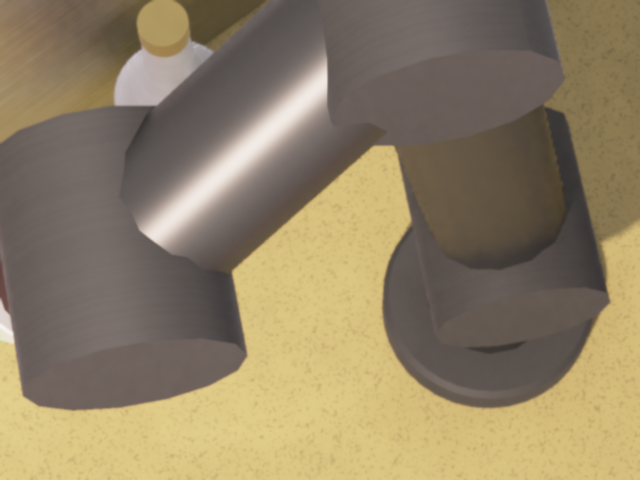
**Does the camera see point column 466, row 23 from a shorter distance than point column 324, row 200?**
yes

**Depth of point column 461, row 397 from the viewer, in feet? A rough figure will do.**
5

**What depth does the camera see point column 501, row 385 at, in feet? A rough figure will do.**
5

**Tell me how far into the scene point column 499, row 460 sits, measured from the camera. [feet] A rough figure will do.**
5

**Determine the distance from point column 501, row 385 to point column 466, row 23. [feet] A rough figure will do.**
2

**Give an estimate of the distance between point column 186, row 132 and point column 499, row 460. [feet] A rough figure will do.**
2

**Depth reading at point column 457, row 144, in feet? A rough figure will do.**
4

**distance camera point column 186, row 132
[feet] A rough figure will do.**
4

